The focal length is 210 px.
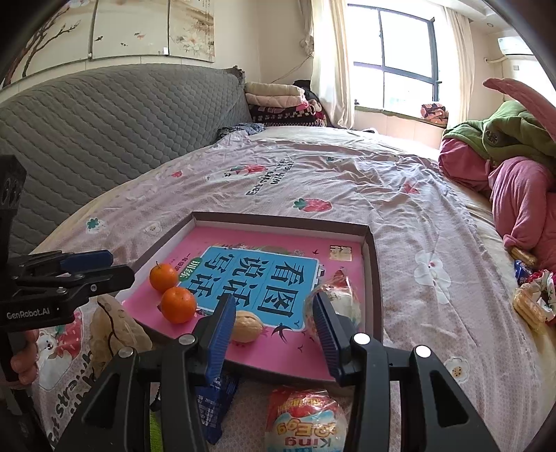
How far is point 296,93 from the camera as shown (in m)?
1.49

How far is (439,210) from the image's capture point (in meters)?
0.37

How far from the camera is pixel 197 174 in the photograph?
1.929ft

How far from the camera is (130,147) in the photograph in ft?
2.21

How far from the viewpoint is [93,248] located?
32.7 centimetres

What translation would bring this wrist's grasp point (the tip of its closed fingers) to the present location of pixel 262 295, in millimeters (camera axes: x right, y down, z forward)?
(-16, 22, 106)

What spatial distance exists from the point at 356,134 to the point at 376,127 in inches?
55.99

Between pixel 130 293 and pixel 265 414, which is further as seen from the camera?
pixel 130 293

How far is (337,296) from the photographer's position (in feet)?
0.53

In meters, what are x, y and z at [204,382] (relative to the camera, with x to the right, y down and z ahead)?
(-0.026, 0.051, 0.063)

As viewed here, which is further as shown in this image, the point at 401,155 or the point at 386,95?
the point at 386,95

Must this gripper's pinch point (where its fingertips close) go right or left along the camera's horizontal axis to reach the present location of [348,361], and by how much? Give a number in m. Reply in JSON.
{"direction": "right", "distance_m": 0.026}

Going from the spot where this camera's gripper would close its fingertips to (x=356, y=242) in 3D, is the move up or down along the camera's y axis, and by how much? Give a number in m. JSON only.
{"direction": "up", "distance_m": 0.038}

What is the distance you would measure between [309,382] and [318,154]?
69.7 cm

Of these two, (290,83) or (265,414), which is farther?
(290,83)

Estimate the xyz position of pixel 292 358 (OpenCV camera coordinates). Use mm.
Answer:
(15, 102, 169)

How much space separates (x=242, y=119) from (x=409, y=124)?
6.810 feet

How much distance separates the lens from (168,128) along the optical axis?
85.0cm

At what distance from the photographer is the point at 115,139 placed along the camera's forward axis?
59.2 centimetres

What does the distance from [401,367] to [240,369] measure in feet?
0.39

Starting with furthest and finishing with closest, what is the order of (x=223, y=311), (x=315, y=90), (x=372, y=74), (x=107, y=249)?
(x=372, y=74) > (x=315, y=90) > (x=107, y=249) > (x=223, y=311)

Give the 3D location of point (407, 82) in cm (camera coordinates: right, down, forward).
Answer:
(198.1, -241.9, 205.5)

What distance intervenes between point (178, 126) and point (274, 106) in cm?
98.9

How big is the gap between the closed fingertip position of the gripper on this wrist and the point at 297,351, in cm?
7.8

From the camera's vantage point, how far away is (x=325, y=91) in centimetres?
194.9

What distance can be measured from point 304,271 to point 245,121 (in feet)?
5.57

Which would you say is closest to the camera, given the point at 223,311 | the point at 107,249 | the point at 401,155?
the point at 223,311
